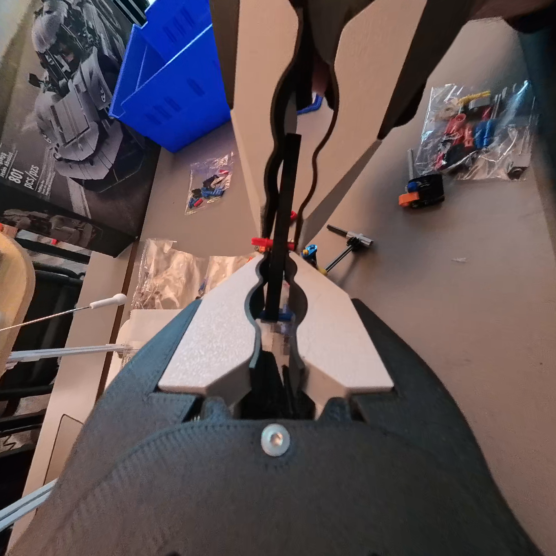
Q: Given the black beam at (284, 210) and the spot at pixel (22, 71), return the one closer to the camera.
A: Pretty sure it's the black beam at (284, 210).
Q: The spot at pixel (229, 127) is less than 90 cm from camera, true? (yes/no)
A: Yes.
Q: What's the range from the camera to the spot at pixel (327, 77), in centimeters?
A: Estimated at 12.3 cm.
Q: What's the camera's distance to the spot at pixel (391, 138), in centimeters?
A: 22.6 cm.
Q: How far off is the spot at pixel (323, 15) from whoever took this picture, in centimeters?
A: Approximately 8.6 cm.
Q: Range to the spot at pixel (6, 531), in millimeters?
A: That's 1477 mm.
